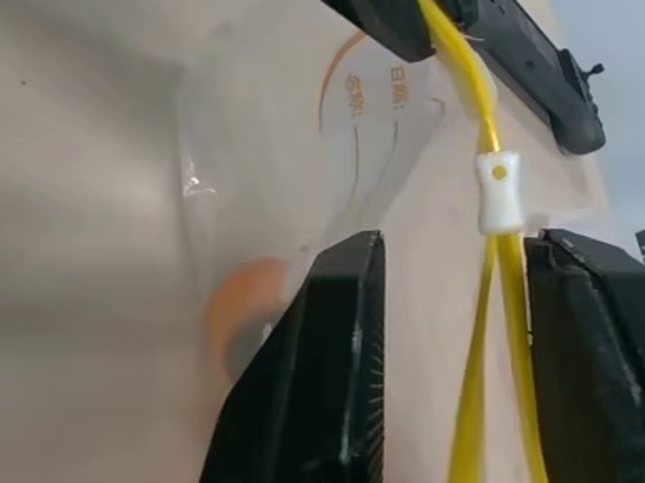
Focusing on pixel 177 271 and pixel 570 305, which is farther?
pixel 177 271

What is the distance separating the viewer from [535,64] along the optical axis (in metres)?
0.448

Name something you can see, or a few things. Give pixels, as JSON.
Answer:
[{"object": "clear plastic bag", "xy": [355, 141]}]

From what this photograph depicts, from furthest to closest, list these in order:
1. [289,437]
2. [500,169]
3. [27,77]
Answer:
[27,77] > [500,169] > [289,437]

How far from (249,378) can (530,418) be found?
1.62 inches

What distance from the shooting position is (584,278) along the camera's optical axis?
0.237ft

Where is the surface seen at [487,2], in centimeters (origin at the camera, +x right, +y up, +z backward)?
(10.4, 15.1, -39.6)

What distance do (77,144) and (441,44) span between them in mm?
128

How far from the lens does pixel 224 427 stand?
67 millimetres

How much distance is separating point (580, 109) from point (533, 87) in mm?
50

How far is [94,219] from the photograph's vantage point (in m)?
0.189

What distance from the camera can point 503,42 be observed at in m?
0.419

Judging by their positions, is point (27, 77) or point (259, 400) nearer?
point (259, 400)

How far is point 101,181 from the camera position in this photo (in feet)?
0.638

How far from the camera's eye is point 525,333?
9.0 cm

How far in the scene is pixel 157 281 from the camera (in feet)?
0.649

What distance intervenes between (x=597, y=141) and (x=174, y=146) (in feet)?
1.292

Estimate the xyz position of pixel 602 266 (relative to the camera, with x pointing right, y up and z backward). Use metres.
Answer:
(0.032, -0.003, -0.072)
